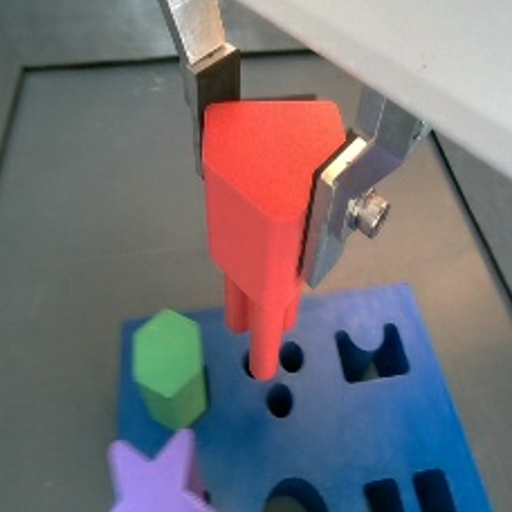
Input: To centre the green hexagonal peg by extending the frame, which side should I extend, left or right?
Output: Left
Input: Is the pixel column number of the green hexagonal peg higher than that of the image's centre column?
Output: No
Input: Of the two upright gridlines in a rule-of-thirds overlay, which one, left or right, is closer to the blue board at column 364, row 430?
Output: Right
